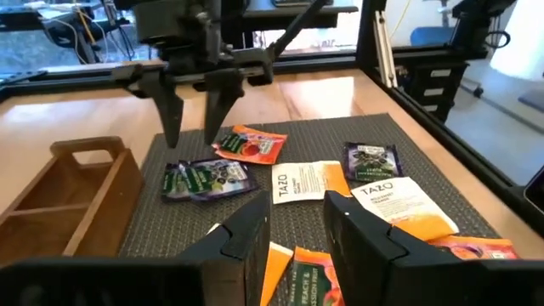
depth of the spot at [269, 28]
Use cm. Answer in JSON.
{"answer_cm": 85}

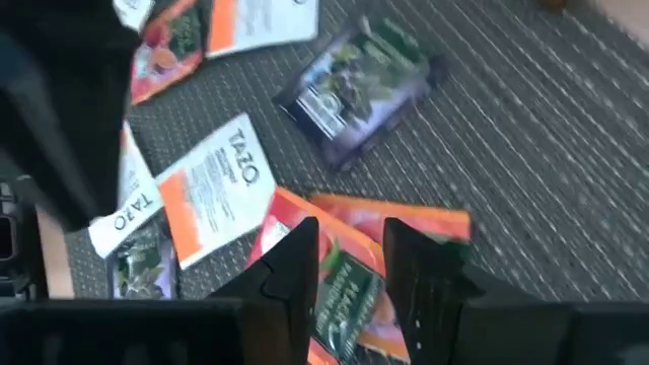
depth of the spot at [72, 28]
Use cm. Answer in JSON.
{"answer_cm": 12}

